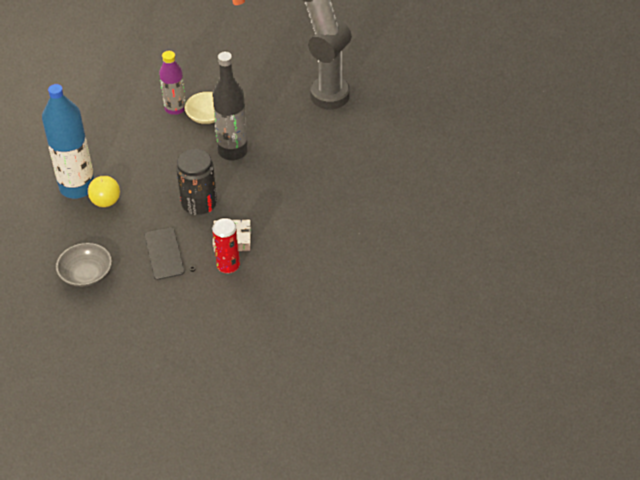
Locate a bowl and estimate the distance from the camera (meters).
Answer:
(201, 108), 3.120 meters

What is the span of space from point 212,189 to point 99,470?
740 millimetres

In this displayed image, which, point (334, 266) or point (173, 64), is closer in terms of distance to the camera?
point (334, 266)

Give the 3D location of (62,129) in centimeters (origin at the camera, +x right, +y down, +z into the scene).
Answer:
(-58.5, -25.1, 274.7)

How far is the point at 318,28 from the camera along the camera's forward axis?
2.96 metres

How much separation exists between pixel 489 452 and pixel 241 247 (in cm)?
75.4

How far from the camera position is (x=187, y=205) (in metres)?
2.85

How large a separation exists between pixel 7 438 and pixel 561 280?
4.115 ft

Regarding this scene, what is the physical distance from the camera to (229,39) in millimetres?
3310

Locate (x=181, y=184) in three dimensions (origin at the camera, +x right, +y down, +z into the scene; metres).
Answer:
(-0.322, -0.129, 2.813)

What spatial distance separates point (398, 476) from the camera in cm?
240.4

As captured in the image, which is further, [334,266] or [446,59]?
[446,59]

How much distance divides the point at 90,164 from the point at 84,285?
34.1 centimetres

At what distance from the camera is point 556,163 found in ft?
9.79

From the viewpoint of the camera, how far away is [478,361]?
2588 millimetres

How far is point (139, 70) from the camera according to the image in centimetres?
322.7

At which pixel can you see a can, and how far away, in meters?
[226, 245], 2.680 meters

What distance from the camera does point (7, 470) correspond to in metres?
2.42
